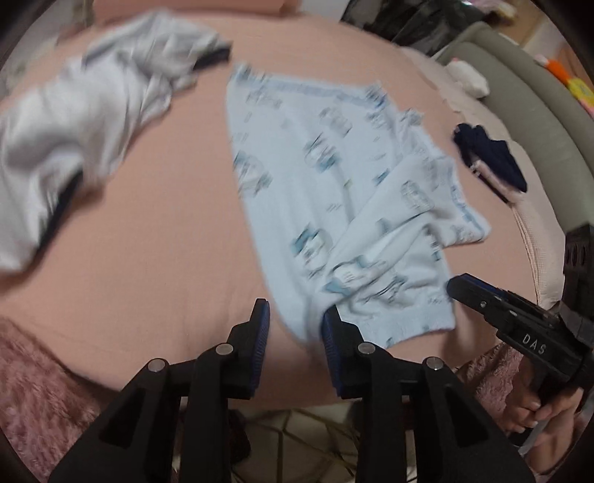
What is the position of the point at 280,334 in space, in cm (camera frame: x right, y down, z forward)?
(-0.8, 5.4, 13.5)

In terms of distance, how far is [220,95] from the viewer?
8.16 inches

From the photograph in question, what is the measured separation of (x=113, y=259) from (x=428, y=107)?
2.026 feet

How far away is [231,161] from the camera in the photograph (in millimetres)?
174

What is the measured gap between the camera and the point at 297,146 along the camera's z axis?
19.6 centimetres

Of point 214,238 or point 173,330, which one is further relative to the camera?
point 214,238

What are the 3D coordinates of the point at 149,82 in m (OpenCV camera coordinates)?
(-0.143, -0.165, 0.150)

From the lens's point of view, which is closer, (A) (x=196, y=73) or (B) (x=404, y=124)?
(A) (x=196, y=73)

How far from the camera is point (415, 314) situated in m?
0.164

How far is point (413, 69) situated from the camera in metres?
0.588

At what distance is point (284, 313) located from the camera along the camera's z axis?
0.140 meters

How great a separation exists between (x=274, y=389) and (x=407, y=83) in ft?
2.252

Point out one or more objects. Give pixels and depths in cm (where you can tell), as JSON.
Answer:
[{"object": "pink bed sheet", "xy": [148, 222], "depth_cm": 13.7}, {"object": "grey-green sofa", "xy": [538, 111]}, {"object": "light blue pyjama garment", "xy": [334, 178], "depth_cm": 19.1}]

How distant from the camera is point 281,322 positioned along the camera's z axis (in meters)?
0.138

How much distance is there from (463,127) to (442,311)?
42.3cm

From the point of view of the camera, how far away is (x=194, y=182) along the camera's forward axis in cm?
15.8

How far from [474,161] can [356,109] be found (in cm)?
27.9
